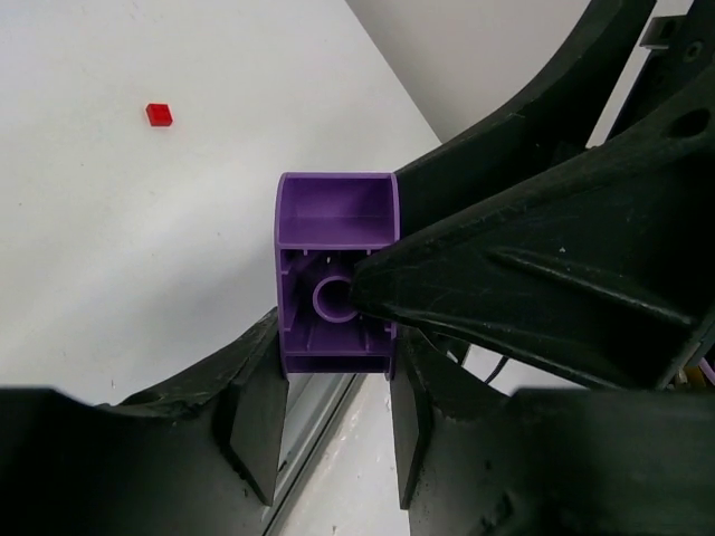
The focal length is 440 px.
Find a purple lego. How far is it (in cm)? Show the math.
Location: (336, 218)
Endpoints: (336, 173), (336, 371)
Apparent span = 371 - 173 = 198 px
Real span ≈ 5.8 cm
Depth = focal length * real span / apparent span = 440 * 5.8 / 198 = 12.9 cm
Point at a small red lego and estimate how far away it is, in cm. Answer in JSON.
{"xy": [158, 112], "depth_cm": 36.6}
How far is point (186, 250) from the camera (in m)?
0.359
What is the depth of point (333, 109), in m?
0.525
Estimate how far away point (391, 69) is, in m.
0.633
